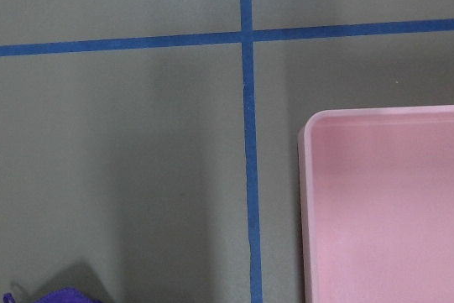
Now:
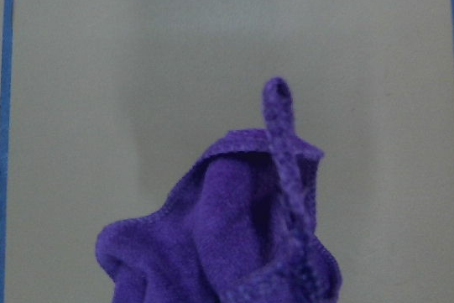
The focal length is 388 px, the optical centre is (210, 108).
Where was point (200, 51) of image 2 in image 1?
[9, 153]
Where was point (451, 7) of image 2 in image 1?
[243, 108]
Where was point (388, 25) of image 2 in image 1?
[183, 127]
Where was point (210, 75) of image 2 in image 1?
[18, 177]
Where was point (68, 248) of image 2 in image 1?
out of view
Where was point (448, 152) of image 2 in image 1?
[238, 251]
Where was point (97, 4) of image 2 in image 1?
out of view
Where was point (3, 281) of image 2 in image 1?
out of view
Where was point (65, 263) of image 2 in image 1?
out of view
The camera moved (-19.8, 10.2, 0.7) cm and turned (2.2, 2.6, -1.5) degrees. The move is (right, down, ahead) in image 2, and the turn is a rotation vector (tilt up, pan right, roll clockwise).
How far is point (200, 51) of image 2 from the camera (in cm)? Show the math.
Same point in image 1: (9, 153)
Lens distortion: small
Corrected for the turn = (9, 153) rotated by (-2.2, -2.6, 1.5) degrees = (-16, 164)
Shift in x = -16 - 200 = -216 px
Pixels from centre = -16 - 210 = -226 px
Depth = (focal length * move right - pixels from centre * move ahead) / shift = (388 * (-19.8) - (-226) * 0.7) / (-216) = (-7682.4 - (-158.2)) / (-216) = -7524.2 / (-216) = 34.8 cm
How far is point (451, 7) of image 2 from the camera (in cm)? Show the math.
Same point in image 1: (243, 108)
Lens distortion: small
Corrected for the turn = (243, 108) rotated by (-2.2, -2.6, 1.5) degrees = (225, 124)
Shift in x = 225 - 451 = -226 px
Pixels from centre = 225 - 210 = 15 px
Depth = (focal length * move right - pixels from centre * move ahead) / shift = (388 * (-19.8) - 15 * 0.7) / (-226) = (-7682.4 - 10.5) / (-226) = -7692.9 / (-226) = 34.0 cm
